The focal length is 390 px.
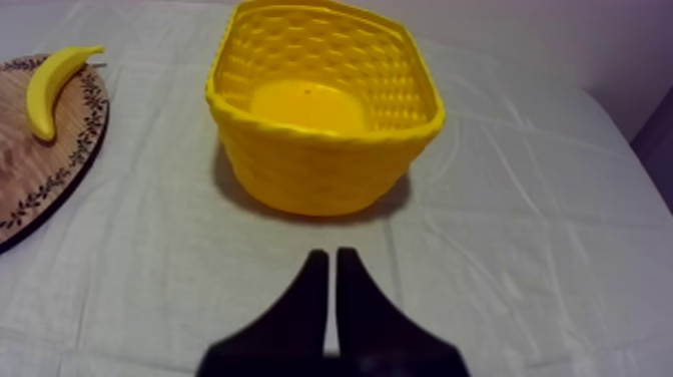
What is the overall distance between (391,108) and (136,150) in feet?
0.832

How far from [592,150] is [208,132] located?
1.853 ft

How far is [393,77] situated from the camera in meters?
0.394

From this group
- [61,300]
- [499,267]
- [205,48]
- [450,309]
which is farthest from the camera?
[205,48]

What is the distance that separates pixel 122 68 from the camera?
397 mm

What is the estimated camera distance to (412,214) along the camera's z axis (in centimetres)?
35.8

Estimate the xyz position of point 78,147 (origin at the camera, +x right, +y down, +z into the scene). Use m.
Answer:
(-0.248, -0.039, 0.295)

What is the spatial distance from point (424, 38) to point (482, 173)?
31.5cm

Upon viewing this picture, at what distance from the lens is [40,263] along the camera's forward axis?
229 mm

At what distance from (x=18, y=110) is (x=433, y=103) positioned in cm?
43.7

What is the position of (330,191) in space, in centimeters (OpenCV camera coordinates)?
(-1.3, 0.1, 29.0)

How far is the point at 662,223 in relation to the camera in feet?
1.562

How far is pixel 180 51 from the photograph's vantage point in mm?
442

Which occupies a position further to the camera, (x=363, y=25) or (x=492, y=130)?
(x=492, y=130)

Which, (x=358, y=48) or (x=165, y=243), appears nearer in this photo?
(x=165, y=243)

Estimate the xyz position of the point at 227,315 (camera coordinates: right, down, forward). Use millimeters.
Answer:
(-84, 87, 253)

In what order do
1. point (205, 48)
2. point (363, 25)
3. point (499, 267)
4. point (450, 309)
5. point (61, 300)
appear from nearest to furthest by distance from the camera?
point (61, 300) < point (450, 309) < point (499, 267) < point (363, 25) < point (205, 48)

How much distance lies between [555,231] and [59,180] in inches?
19.74

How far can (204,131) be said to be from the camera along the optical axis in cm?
36.1

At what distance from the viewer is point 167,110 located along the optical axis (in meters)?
0.369

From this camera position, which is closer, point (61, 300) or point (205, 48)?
point (61, 300)

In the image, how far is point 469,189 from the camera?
40.1 centimetres

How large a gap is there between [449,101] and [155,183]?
38.1cm
